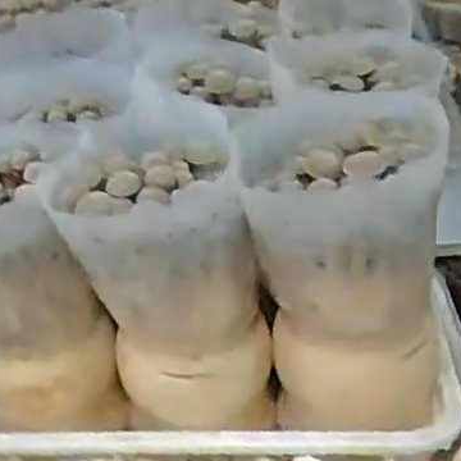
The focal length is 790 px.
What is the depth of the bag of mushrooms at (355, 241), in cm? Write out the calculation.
Edges: (341, 95), (341, 430)
Actual span ≈ 27.9 cm
Span in the image = 430 − 95 = 335 px
Distance from the camera = focal length × actual span / span in the image = 790 × 27.9 / 335 = 65.8 cm
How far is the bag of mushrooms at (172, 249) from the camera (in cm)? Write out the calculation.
Edges: (140, 70), (210, 429)
Actual span ≈ 30.5 cm
Span in the image = √((210 − 140)² + (429 − 70)²) = 366 px
Distance from the camera = focal length × actual span / span in the image = 790 × 30.5 / 366 = 65.8 cm
